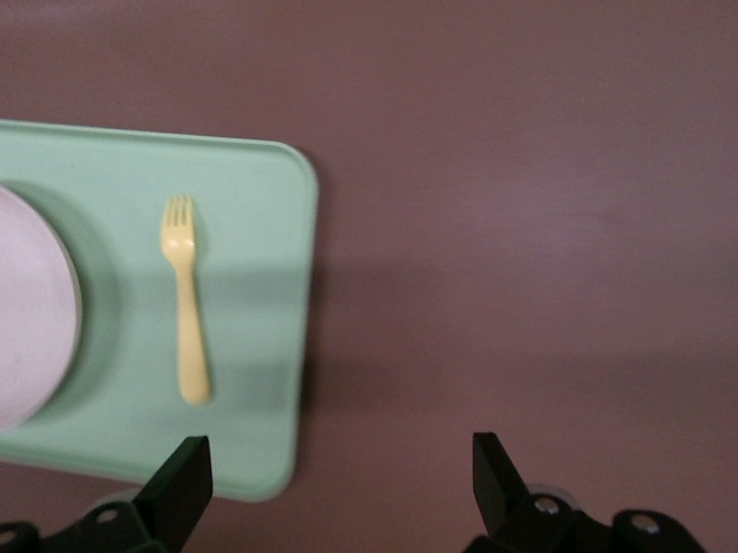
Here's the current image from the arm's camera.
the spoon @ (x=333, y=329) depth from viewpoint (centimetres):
no spoon visible
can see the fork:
yes
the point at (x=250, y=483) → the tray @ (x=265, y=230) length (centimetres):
18.4
